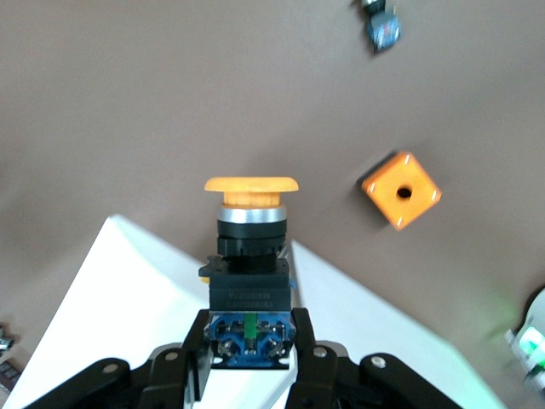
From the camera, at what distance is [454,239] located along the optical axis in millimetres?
534

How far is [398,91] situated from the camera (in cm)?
47.4

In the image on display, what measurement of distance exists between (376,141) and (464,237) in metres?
0.218

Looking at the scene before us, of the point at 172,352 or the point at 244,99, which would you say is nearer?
the point at 172,352

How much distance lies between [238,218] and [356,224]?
419 mm

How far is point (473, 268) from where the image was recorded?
0.548 metres

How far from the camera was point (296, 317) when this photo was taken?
148 millimetres

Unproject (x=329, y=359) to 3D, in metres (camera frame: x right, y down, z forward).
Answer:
(0.019, 0.053, 0.113)

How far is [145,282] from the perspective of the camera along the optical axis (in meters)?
0.316

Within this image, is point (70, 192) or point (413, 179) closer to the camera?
point (413, 179)

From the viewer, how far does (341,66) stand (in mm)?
466

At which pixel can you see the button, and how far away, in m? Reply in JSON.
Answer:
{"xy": [251, 234], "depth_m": 0.136}

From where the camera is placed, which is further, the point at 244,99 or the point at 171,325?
the point at 244,99

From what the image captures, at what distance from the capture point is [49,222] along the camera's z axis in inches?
20.98

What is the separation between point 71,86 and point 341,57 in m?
0.393

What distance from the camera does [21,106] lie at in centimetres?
48.4

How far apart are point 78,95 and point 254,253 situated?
47.8 cm

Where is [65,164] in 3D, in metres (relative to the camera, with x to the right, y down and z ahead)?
(-0.323, -0.065, 0.506)
